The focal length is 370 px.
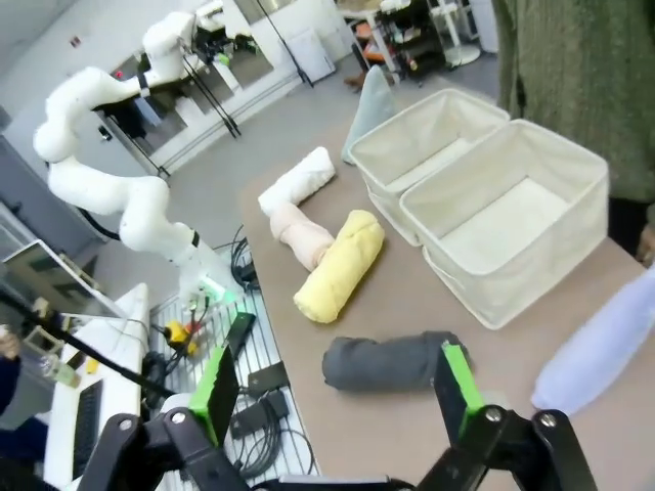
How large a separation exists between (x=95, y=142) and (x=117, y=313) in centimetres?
392.1

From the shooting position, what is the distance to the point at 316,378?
60.8cm

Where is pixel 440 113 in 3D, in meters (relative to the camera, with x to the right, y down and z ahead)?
(0.251, -0.315, 0.763)

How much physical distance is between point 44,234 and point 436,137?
4843 millimetres

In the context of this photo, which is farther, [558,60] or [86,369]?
[86,369]

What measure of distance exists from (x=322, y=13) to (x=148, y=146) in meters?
2.640

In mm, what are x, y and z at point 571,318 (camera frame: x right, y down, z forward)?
(360, 95, 462)

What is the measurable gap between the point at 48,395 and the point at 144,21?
379.9cm

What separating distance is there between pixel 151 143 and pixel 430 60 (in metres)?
3.325

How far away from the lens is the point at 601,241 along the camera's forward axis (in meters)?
0.501

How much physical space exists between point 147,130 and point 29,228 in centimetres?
198.5

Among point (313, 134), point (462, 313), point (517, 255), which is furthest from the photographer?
point (313, 134)

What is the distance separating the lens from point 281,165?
113.9cm

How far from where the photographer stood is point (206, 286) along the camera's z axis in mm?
1045

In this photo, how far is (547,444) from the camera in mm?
77

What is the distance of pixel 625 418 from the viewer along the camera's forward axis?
1.097ft

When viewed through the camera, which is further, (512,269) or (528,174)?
(528,174)

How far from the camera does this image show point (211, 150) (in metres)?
4.194

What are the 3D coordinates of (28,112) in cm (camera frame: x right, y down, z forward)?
(-367.3, -174.3, 321.1)

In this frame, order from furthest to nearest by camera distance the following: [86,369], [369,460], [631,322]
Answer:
1. [86,369]
2. [369,460]
3. [631,322]

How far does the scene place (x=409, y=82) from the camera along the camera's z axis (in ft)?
9.925

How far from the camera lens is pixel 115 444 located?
0.257 feet

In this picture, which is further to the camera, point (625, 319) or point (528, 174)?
point (528, 174)
